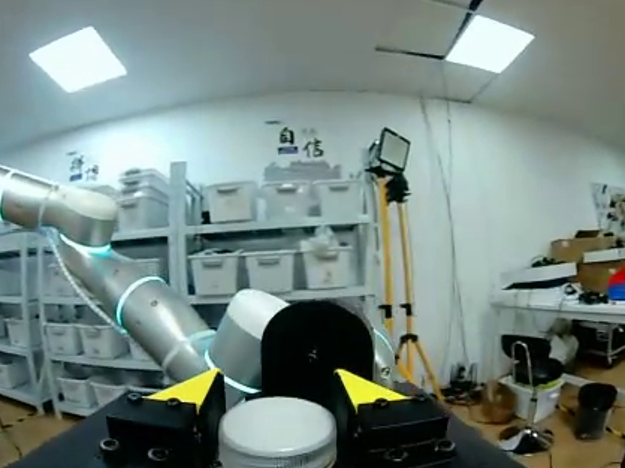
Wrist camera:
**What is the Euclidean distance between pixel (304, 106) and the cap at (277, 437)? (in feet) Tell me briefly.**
The distance is about 8.2 feet.

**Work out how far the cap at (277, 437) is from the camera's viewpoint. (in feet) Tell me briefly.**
It's roughly 0.3 feet from the lens.

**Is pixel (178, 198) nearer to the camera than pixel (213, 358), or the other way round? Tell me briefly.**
Looks like pixel (213, 358).

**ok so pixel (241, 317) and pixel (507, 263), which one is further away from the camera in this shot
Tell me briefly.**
I think pixel (507, 263).

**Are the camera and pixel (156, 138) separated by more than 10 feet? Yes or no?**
no

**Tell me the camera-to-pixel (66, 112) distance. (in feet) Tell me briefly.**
6.6 feet or so.

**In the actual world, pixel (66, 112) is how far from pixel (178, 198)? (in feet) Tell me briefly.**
About 5.5 feet apart.

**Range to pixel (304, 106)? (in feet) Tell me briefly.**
7.7 feet, roughly.

